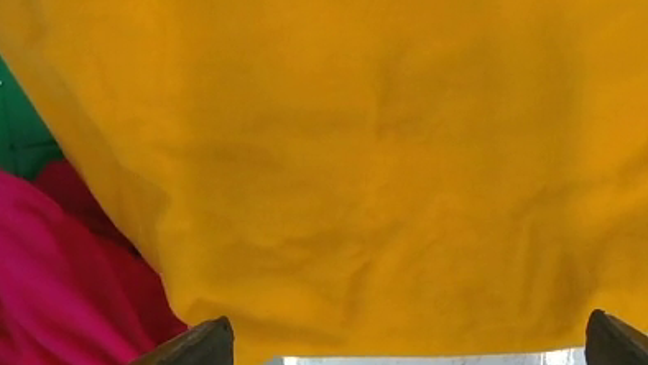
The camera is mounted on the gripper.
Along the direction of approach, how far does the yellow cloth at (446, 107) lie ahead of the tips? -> The yellow cloth is 13.5 centimetres ahead.
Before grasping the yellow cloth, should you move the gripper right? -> Yes.
